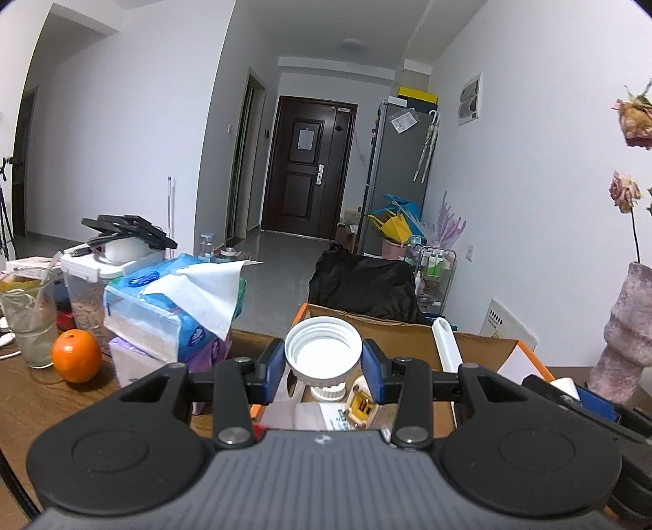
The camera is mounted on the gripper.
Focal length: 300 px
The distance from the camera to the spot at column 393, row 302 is 54.3in.
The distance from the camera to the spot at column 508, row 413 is 2.4in.
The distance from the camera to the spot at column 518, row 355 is 14.6in.
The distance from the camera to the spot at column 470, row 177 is 68.5in.
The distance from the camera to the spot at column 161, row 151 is 87.1in.
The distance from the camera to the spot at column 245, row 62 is 100.4in.
